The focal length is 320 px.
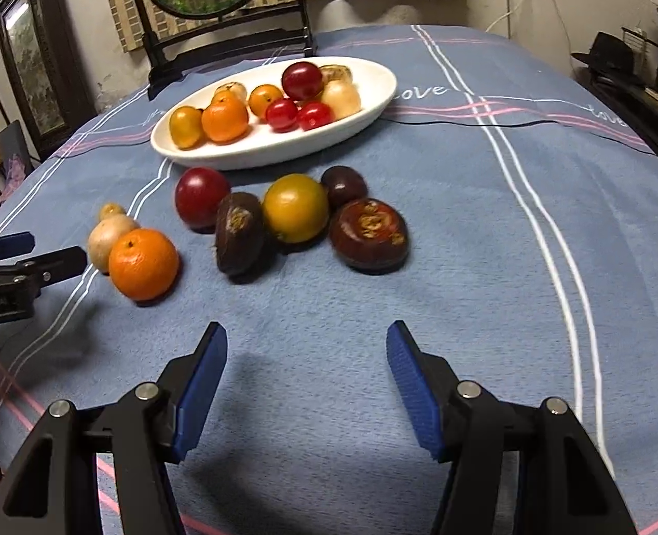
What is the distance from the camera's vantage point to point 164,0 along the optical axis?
16.34 inches

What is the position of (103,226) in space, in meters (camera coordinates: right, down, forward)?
(-0.154, -0.026, 0.178)

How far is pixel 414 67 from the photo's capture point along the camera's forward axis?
0.357 metres

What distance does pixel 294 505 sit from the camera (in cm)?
9.2

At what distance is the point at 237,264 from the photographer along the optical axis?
0.152 metres

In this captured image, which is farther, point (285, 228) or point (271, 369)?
point (285, 228)

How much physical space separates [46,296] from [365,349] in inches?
9.72

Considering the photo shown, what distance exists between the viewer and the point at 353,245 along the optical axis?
6.06 inches

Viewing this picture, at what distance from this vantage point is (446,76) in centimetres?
32.5

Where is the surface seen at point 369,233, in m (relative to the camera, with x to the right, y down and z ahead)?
(0.020, -0.016, 0.157)

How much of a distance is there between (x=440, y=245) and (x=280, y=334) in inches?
3.79

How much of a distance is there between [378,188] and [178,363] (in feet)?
0.535

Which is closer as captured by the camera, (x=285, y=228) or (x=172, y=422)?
(x=172, y=422)

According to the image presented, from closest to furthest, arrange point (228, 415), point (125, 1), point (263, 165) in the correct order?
point (228, 415) → point (263, 165) → point (125, 1)

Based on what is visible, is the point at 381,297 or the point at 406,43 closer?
the point at 381,297

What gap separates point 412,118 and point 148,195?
25.0 cm

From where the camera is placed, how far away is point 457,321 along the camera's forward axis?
5.37 inches

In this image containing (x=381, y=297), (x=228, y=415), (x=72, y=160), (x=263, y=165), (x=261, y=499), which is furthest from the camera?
(x=72, y=160)

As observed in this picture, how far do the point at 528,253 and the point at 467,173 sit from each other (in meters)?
0.080

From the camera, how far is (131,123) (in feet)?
1.359

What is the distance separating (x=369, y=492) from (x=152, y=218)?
23.5 centimetres

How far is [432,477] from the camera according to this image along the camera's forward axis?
93mm

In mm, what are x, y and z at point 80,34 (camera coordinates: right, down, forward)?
(-1259, -1180, 915)
